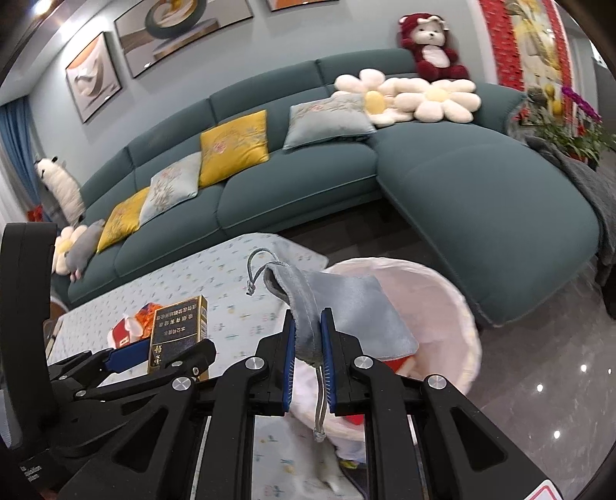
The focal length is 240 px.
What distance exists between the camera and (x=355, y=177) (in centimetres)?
89.5

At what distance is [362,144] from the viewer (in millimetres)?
948

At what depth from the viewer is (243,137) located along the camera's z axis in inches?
42.27

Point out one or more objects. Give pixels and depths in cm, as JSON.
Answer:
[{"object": "grey drawstring pouch", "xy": [347, 304], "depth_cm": 14.7}, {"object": "white-lined bin", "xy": [443, 308], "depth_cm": 28.2}]

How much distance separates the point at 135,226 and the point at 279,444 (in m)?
1.319

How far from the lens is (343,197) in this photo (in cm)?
95.1

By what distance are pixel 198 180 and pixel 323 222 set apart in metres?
0.718

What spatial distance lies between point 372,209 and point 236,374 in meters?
1.254

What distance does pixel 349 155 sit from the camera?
2.941ft

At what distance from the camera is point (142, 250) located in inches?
37.26

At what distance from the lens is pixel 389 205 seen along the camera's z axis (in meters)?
1.160

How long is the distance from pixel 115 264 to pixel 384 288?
4.299 feet

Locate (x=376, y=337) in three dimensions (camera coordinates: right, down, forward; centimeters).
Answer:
(4.2, 4.9, 14.1)

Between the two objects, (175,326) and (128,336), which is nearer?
(175,326)

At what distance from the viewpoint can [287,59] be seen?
115.9 cm

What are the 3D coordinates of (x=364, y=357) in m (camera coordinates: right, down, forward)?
(0.019, 0.035, 0.077)

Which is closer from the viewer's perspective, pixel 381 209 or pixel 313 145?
pixel 313 145

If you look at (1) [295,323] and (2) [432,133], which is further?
(2) [432,133]
